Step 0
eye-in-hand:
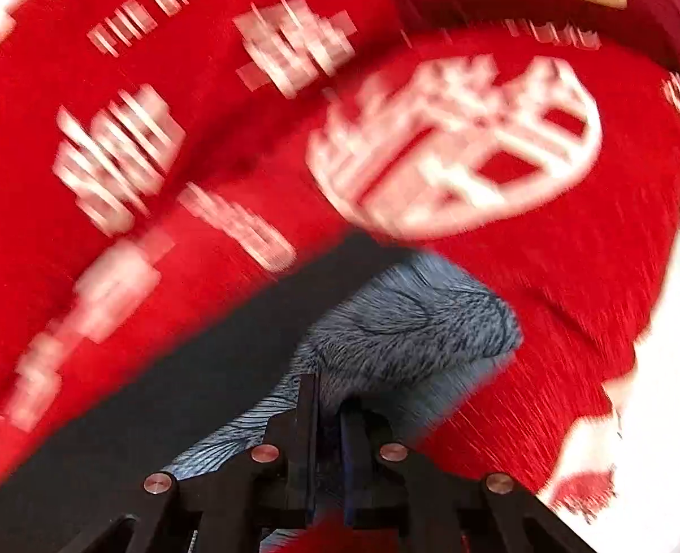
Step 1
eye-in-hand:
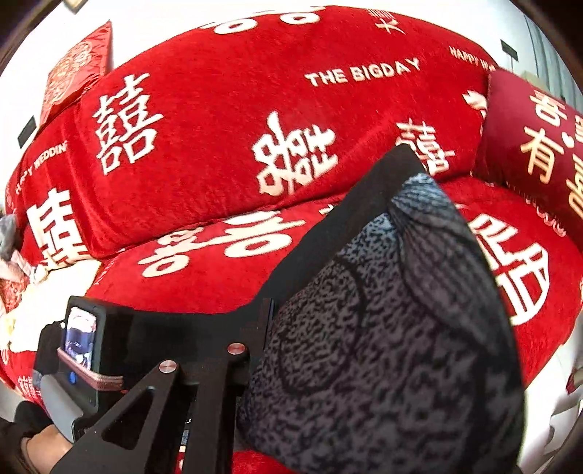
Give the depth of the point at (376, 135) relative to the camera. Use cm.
41.6 centimeters
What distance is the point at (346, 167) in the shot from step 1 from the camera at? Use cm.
44.3 centimeters
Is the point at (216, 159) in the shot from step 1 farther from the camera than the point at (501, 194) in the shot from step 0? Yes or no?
yes
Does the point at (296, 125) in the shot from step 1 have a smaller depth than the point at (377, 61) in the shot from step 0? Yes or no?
yes
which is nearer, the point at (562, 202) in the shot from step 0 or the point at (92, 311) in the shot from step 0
the point at (562, 202) in the shot from step 0
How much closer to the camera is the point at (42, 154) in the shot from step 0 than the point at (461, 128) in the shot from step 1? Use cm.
6.3 centimeters
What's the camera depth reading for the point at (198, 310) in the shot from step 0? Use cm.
28.6 centimeters
